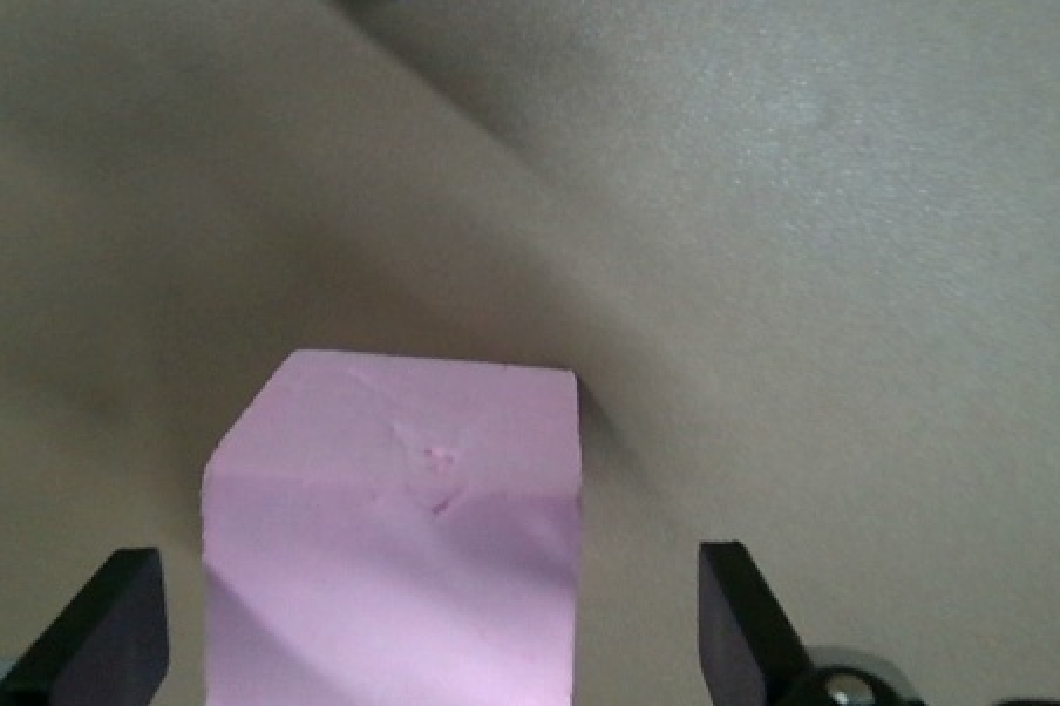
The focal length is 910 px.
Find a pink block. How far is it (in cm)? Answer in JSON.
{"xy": [390, 503], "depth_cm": 14.0}
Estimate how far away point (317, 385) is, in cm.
17.9
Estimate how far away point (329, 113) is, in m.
0.192
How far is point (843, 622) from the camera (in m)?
0.209
